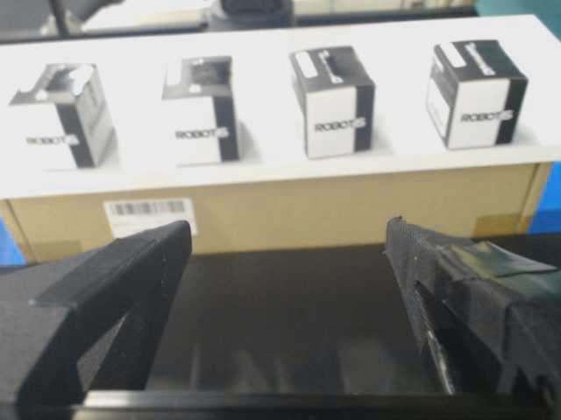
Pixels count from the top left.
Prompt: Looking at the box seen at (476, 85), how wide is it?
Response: My estimate is 2.7 in.

